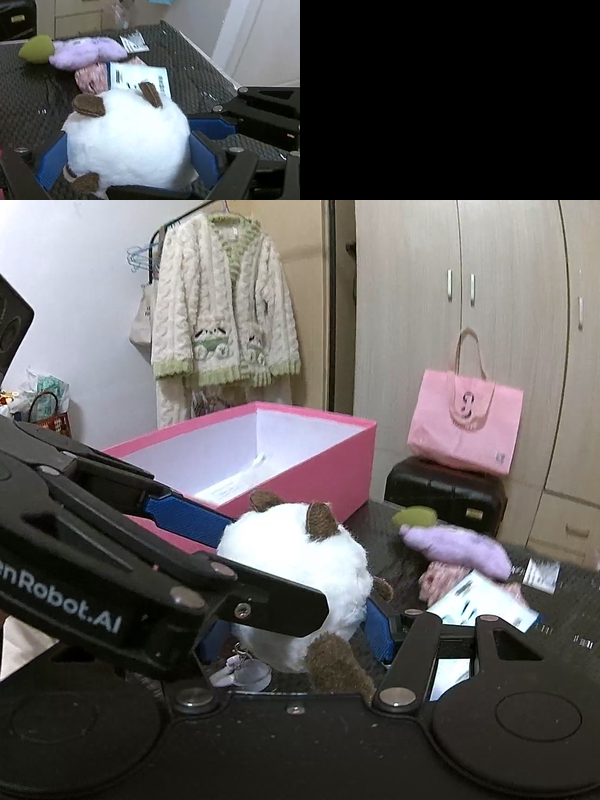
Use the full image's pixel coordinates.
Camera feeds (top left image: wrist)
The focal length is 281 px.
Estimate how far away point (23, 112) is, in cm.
31.7
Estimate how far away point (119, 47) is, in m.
0.396
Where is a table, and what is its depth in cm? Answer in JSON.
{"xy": [33, 103], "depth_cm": 33.5}
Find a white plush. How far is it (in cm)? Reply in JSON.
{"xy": [127, 136], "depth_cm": 14.2}
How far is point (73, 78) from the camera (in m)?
0.387
